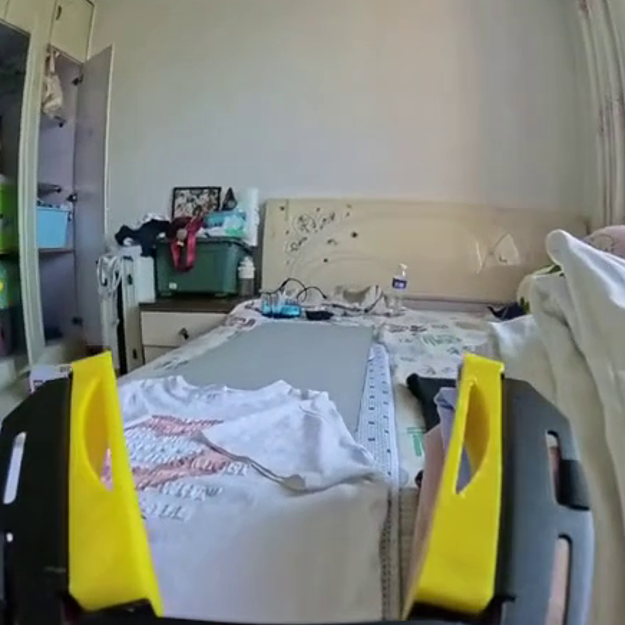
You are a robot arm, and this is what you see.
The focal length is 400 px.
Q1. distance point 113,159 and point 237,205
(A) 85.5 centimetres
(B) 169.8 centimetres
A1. (B) 169.8 centimetres

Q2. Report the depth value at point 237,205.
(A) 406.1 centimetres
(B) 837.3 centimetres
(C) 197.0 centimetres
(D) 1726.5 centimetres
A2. (A) 406.1 centimetres

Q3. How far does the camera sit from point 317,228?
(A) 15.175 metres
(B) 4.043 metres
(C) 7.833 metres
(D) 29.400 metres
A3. (B) 4.043 metres

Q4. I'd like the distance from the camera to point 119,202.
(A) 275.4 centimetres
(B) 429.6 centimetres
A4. (B) 429.6 centimetres

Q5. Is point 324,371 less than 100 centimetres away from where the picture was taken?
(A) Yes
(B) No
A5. (B) No

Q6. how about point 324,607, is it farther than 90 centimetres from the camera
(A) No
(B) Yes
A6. (A) No

